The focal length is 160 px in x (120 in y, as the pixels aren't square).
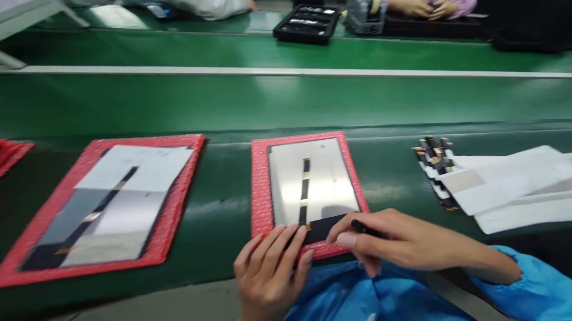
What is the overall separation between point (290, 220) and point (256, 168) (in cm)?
14.1

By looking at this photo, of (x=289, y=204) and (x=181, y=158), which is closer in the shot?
(x=289, y=204)

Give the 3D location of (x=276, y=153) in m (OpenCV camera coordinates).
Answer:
(-0.015, -0.021, 0.353)

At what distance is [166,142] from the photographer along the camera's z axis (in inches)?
17.02

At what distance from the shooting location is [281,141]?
0.36 metres

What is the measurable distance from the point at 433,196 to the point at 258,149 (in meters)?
0.38

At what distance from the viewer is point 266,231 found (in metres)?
0.30

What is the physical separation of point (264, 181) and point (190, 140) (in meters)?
0.20

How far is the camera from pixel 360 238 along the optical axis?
0.17 meters

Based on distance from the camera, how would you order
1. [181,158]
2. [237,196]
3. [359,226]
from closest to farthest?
[359,226] < [237,196] < [181,158]

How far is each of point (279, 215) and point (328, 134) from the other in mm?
222

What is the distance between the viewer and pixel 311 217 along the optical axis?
0.956 ft

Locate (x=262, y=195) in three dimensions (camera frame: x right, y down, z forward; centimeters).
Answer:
(-3.6, 8.2, 33.3)

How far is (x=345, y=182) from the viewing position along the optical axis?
0.971 ft

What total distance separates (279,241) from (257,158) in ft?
0.64

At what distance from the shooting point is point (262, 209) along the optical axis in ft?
1.05

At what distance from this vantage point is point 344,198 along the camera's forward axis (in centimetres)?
28.6

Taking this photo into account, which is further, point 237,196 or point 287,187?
point 237,196

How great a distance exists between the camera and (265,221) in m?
0.31

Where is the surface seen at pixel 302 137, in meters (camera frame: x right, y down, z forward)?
(0.036, -0.065, 0.354)

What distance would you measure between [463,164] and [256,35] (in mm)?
954

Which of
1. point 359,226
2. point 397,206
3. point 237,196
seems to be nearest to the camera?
point 359,226

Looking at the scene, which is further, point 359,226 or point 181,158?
point 181,158
